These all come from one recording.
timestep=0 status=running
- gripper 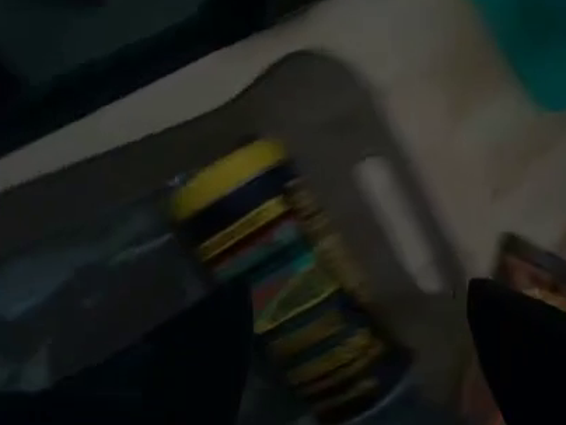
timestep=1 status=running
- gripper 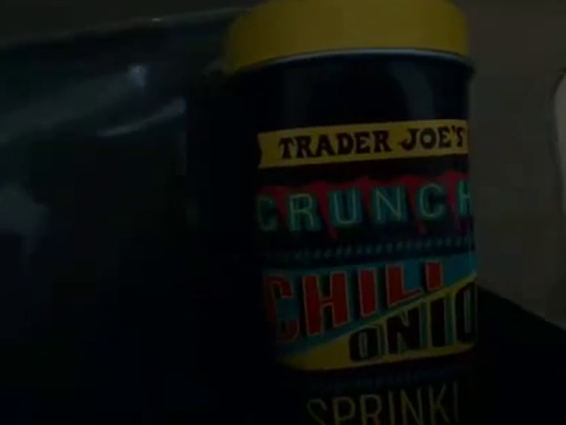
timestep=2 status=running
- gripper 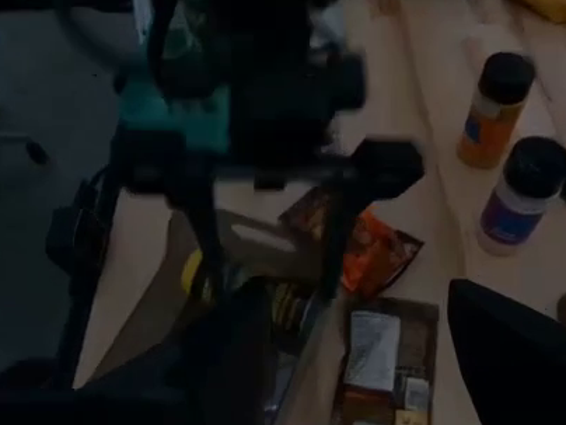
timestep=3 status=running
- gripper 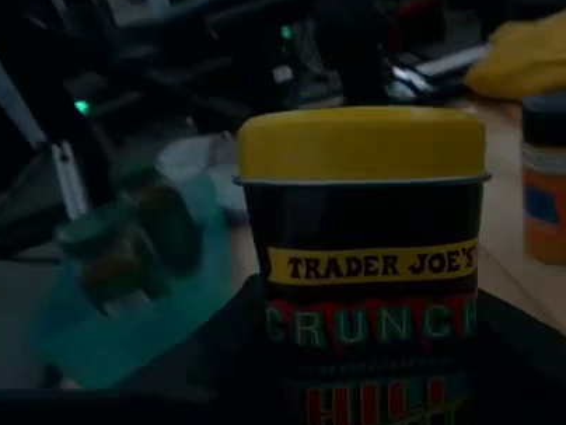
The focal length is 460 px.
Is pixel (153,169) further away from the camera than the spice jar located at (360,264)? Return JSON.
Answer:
{"estimate": true}
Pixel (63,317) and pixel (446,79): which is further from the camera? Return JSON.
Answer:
{"estimate": "pixel (446,79)"}
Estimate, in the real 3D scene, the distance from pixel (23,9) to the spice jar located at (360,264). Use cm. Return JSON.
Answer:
{"estimate_cm": 54.0}
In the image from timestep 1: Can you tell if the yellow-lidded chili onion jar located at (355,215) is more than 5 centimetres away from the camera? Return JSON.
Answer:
{"estimate": true}
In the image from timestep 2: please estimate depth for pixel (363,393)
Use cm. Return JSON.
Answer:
{"estimate_cm": 33.7}
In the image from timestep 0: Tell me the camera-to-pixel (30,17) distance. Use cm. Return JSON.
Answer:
{"estimate_cm": 20.5}
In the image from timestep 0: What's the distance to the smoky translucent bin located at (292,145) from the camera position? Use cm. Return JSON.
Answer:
{"estimate_cm": 22.8}
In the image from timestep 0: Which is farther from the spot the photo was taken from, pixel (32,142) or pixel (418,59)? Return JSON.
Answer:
{"estimate": "pixel (418,59)"}
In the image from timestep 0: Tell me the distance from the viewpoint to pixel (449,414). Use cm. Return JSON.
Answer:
{"estimate_cm": 22.1}
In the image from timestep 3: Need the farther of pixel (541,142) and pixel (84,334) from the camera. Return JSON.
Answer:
{"estimate": "pixel (84,334)"}
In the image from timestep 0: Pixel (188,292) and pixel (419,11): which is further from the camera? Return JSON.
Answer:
{"estimate": "pixel (419,11)"}
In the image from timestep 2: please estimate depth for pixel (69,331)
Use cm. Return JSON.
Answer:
{"estimate_cm": 40.9}
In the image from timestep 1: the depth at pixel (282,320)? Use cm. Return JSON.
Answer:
{"estimate_cm": 7.7}
